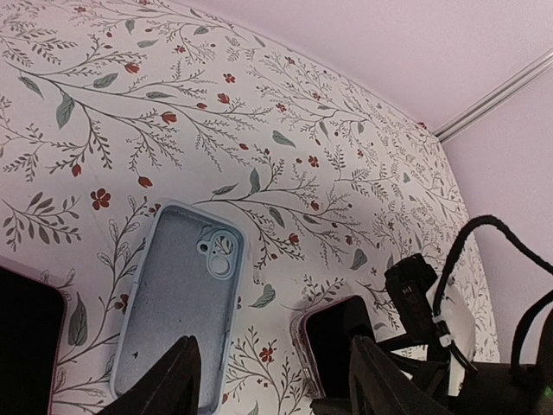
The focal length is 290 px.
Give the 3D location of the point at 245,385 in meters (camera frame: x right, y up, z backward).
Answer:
(-0.021, -0.136, -0.192)

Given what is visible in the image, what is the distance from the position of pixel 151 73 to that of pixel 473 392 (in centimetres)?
38.4

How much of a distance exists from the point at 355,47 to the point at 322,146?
0.850ft

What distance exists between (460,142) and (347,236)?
596 millimetres

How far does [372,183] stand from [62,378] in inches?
15.96

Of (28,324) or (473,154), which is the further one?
(473,154)

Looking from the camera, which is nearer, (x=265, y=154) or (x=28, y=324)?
(x=28, y=324)

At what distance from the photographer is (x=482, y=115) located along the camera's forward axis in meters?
0.626

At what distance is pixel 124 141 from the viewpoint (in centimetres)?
22.2

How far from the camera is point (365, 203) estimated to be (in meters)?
0.366

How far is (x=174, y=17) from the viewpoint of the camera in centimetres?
32.7

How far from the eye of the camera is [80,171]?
0.626ft

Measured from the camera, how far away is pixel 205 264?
0.215 meters

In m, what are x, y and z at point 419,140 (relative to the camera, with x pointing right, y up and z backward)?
(0.323, 0.139, -0.590)

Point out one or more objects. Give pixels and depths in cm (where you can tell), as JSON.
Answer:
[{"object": "flat black slab", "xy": [26, 347]}, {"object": "light blue phone case", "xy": [177, 298], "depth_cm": 19.2}]

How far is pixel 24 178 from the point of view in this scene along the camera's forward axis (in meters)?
0.162

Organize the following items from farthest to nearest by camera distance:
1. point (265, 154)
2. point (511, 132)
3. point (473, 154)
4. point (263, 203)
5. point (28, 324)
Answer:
point (473, 154) → point (511, 132) → point (265, 154) → point (263, 203) → point (28, 324)

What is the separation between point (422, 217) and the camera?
44.4cm
